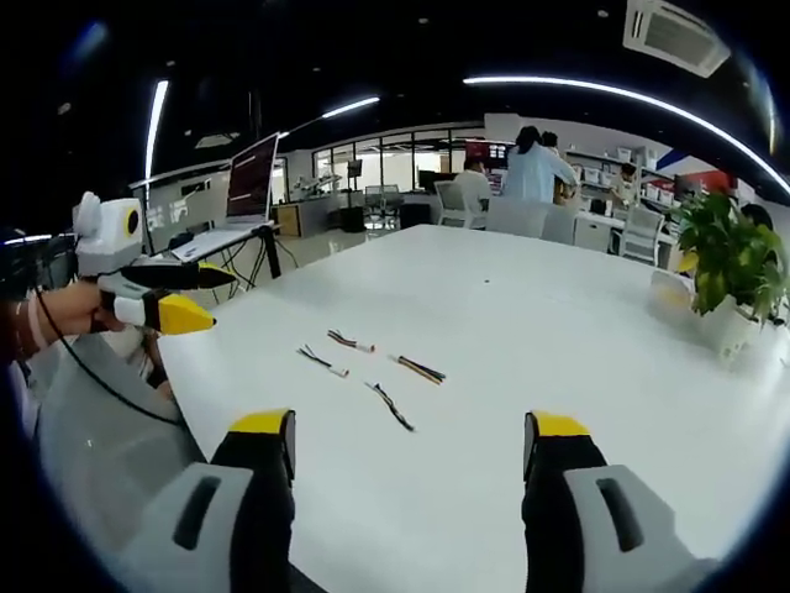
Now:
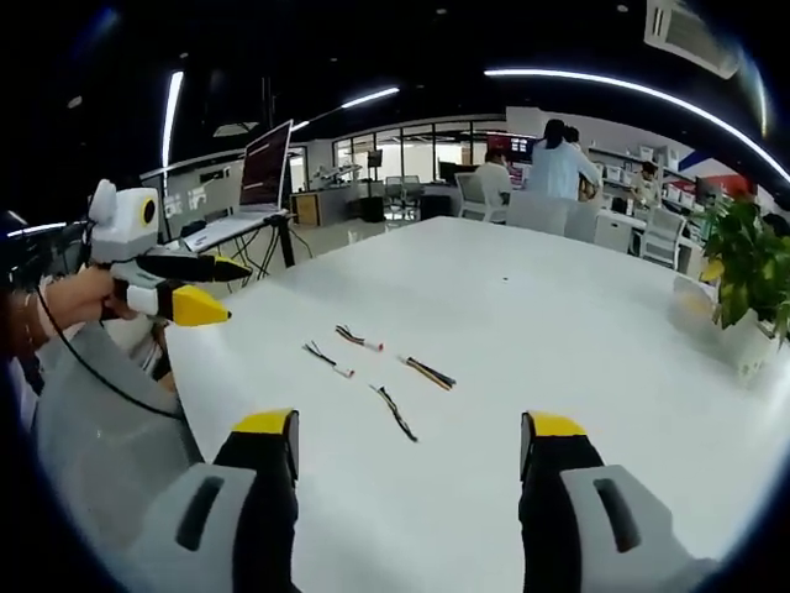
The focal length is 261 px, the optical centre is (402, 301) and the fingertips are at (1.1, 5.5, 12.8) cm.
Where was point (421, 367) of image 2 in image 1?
[413, 365]
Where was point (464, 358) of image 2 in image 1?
[452, 356]
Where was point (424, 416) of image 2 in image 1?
[419, 410]
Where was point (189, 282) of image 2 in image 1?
[174, 290]
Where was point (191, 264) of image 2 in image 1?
[176, 273]
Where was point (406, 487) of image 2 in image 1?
[407, 476]
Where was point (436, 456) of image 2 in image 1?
[433, 449]
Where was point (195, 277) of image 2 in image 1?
[180, 285]
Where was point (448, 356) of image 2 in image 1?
[436, 355]
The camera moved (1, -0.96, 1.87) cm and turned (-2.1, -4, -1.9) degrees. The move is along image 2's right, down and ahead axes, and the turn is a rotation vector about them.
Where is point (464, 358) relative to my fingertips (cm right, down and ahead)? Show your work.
Match in image 1: (452, 356)
Lens distortion: small
With the camera's turn undone = (452, 356) rotated by (2.1, 4, 1.9) degrees = (469, 349)
Shift in y = 349 - 358 = -9 px, too small to triangulate
Depth ≈ 32.5 cm
Right of the camera ≈ 8.0 cm
Down from the camera ≈ 7.4 cm
Offset = (right, down, depth) - fingertips = (8.0, 7.4, 32.5) - (1.1, 5.5, 12.8) = (6.9, 1.9, 19.7) cm
Would the fingertips close on that exact spot? no
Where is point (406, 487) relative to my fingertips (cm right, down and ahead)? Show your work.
Match in image 1: (407, 476)
Lens distortion: too large to triangulate
Depth ≈ 17.8 cm
Right of the camera ≈ 0.4 cm
Down from the camera ≈ 15.6 cm
Offset = (right, down, depth) - fingertips = (0.4, 15.6, 17.8) - (1.1, 5.5, 12.8) = (-0.7, 10.1, 5.0) cm
Would the fingertips close on that exact spot? no
